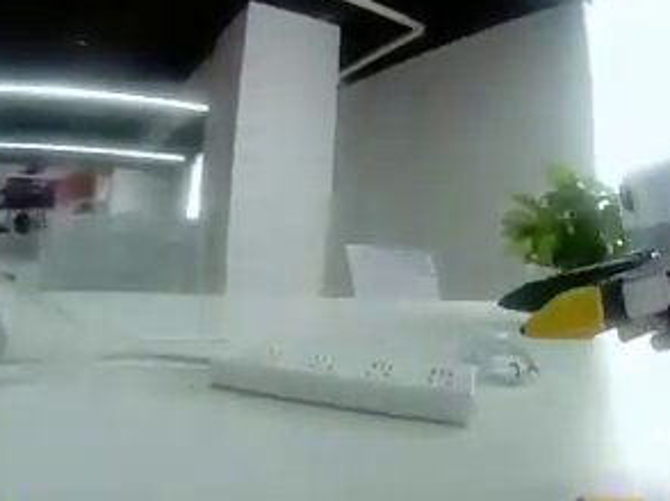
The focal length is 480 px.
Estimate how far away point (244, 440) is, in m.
0.27
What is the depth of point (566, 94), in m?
2.05
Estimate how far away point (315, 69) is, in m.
3.13
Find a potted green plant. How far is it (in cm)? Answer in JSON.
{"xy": [564, 228], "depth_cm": 94.6}
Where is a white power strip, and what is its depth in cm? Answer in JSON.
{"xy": [420, 390], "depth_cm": 32.6}
